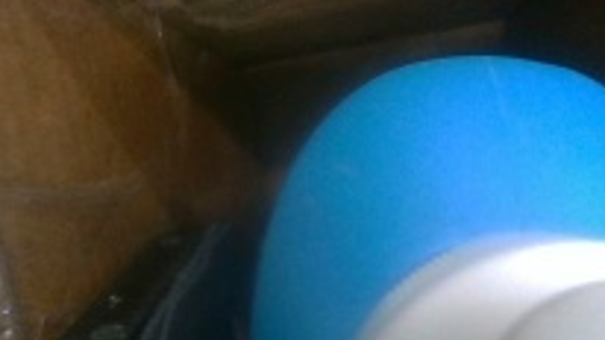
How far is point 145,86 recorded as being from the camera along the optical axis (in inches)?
4.84

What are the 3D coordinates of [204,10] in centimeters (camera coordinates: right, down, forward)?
(-2.1, -3.5, 14.5)

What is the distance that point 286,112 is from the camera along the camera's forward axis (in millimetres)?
218

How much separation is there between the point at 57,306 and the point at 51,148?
25 mm

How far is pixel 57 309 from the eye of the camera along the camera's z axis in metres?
0.070

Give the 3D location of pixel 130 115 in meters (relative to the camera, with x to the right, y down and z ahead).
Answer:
(-0.029, -0.009, 0.113)

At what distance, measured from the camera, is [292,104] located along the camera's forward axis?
21.7 cm

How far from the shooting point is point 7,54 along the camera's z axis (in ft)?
0.267

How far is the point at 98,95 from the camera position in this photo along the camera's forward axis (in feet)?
0.339

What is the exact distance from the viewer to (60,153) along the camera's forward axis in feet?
0.292

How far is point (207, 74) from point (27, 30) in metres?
0.080

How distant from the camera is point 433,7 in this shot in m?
0.177

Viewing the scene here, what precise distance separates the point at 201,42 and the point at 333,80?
64mm

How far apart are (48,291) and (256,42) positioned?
12.3cm
